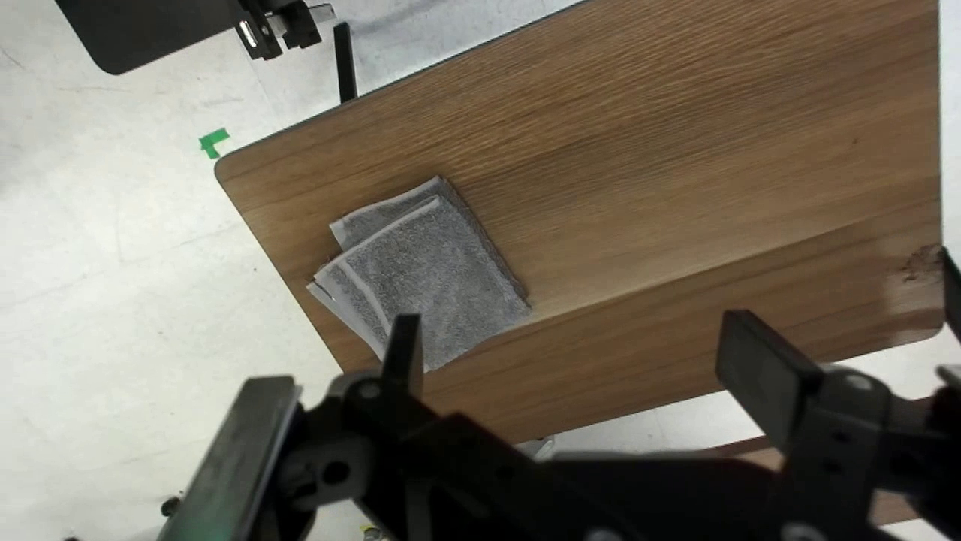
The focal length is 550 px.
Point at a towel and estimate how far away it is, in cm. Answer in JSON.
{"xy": [435, 279], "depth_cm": 54.2}
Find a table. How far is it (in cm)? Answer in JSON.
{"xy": [676, 188], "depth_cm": 51.9}
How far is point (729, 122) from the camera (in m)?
0.49
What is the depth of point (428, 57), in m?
1.10
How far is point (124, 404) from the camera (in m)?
1.58
